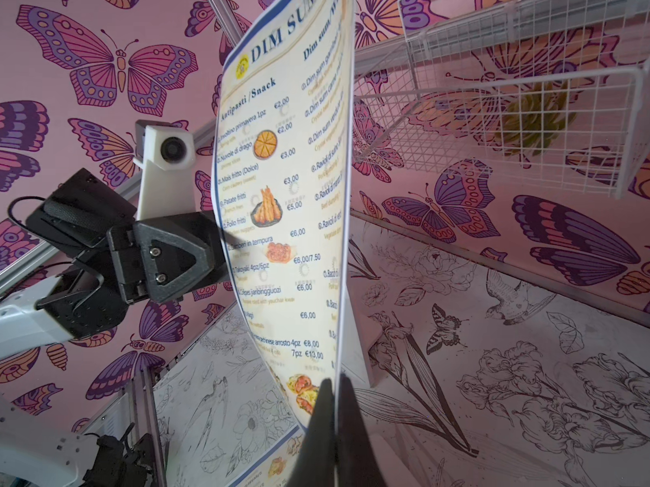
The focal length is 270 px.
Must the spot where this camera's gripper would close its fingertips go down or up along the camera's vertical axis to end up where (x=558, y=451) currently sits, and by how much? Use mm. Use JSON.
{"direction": "down", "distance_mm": 197}

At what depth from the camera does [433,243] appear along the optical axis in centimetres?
66.1

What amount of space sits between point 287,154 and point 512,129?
0.382 meters

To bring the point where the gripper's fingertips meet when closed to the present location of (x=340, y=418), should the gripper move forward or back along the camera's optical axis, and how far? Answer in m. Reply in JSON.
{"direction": "back", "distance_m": 0.021}

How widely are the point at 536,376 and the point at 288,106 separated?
0.490 meters

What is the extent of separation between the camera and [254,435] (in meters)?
0.541

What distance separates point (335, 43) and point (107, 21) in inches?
29.70

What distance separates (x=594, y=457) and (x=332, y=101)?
0.488m

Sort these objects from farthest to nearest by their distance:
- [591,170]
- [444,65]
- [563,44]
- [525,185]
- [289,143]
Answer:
[525,185]
[444,65]
[591,170]
[563,44]
[289,143]

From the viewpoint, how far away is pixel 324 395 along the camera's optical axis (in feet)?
0.282

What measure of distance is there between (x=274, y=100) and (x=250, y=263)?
93 mm

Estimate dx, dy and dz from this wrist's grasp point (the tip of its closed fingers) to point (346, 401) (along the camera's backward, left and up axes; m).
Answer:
(0.013, -0.003, 0.005)

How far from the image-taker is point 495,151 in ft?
1.363

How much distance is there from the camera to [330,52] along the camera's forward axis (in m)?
0.112

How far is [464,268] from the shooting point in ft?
1.851

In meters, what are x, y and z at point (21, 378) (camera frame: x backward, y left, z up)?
(-0.669, 0.706, -0.295)

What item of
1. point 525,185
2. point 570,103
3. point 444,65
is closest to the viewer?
point 570,103

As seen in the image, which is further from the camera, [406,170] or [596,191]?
[406,170]

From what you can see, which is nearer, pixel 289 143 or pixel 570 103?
pixel 289 143

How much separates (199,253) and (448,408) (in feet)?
1.407

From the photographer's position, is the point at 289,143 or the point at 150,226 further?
the point at 150,226

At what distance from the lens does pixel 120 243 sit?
0.229 m

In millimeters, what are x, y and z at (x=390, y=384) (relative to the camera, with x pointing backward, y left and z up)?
(-487, -116, -234)

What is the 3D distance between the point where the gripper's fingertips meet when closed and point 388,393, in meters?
0.442

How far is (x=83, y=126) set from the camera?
61.0 cm

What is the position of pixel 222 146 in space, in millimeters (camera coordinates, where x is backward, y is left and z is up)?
(-186, 69, 61)

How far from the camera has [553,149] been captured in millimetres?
347
